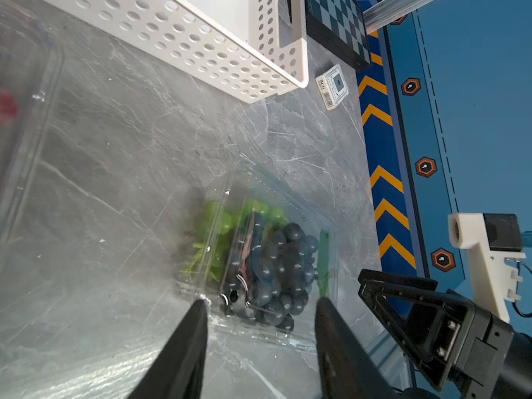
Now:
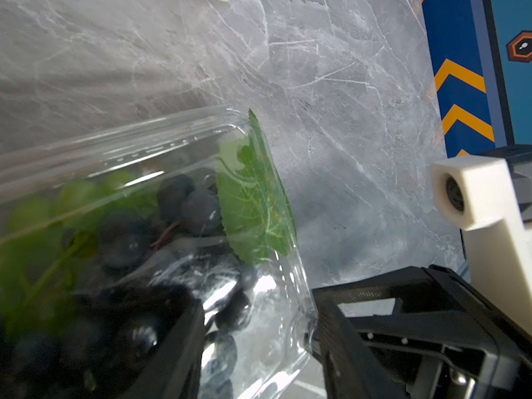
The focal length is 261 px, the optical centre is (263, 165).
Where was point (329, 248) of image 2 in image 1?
hidden
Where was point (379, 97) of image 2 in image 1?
[331, 179]
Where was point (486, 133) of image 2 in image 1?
[404, 223]
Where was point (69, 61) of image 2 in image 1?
[169, 119]
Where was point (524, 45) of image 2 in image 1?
[425, 166]
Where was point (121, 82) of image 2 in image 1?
[190, 136]
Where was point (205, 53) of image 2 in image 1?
[233, 129]
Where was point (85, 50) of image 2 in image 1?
[177, 115]
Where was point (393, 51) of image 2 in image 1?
[342, 152]
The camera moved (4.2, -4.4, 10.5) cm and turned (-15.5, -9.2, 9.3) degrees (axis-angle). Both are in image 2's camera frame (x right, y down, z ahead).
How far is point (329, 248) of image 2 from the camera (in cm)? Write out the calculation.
Match in image 1: hidden, so can't triangulate
Depth by eye ≈ 24.7 cm
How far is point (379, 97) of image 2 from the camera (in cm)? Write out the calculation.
Match in image 1: (331, 179)
Lens distortion: small
With the camera's turn undone = (331, 179) rotated by (15.5, 9.2, -9.3) degrees = (376, 90)
Shift in y = 90 - 97 = -7 px, too small to triangulate
Depth by eye ≈ 32.7 cm
